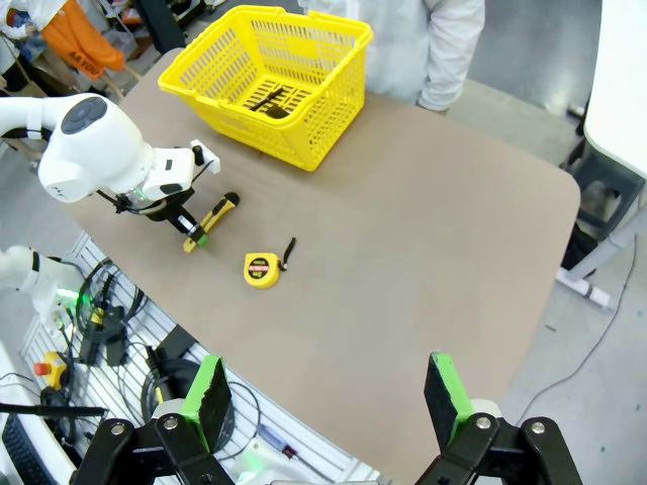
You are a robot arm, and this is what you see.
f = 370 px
How far is point (x=506, y=318) from me, looking through this camera? (in metres) Number only.
0.509
dist point (x=506, y=318) to point (x=324, y=56)? (in metres) Number only.
0.574
closest to cam between point (x=603, y=447) and point (x=331, y=412)?
point (x=331, y=412)
Which is closer to where the photo was taken from, point (x=560, y=397) or point (x=290, y=433)?
point (x=290, y=433)
What's the as-the-crow-flies distance from point (x=560, y=397) to point (x=603, y=447)? (in metres) Number only.
0.339
Could you estimate how far point (x=324, y=56) is from the camera? (in metres) Number only.
0.644
How much is the distance from point (x=290, y=433) to point (x=331, y=412)? (in metres) Number only.
0.190
